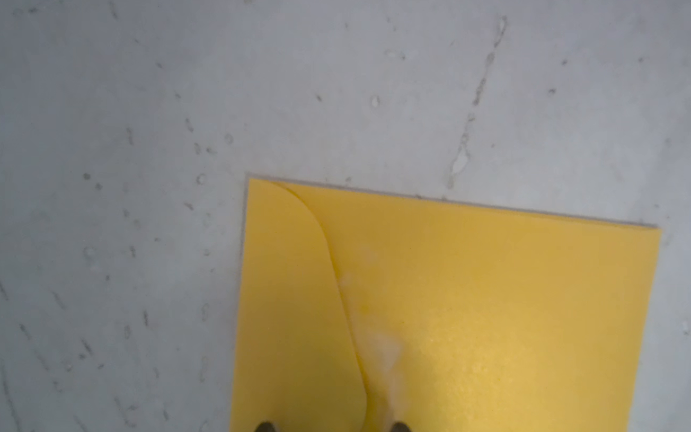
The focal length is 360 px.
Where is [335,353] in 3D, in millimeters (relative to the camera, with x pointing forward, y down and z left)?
(94, 35, 3)

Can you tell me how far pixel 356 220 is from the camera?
9.4 cm

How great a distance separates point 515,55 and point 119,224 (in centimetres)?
11.1

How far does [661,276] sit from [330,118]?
3.89 inches

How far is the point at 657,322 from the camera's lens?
99 mm

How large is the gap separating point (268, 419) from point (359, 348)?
3.1 centimetres

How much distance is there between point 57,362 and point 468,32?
13.6 centimetres

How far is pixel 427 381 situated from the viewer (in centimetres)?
9.6

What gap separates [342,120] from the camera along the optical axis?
95 millimetres

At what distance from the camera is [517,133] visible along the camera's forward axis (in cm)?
9.7

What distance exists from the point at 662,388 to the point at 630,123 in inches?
2.74

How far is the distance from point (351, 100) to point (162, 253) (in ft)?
0.204

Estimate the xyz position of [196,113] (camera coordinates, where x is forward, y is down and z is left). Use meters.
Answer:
(0.093, -0.024, 0.038)

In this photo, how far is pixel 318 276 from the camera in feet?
0.309

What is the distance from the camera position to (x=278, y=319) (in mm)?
94

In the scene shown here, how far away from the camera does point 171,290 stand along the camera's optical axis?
0.093 meters

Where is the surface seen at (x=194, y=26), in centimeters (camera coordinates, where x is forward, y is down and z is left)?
(9.2, -4.5, 3.8)

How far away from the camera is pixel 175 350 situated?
0.093 meters
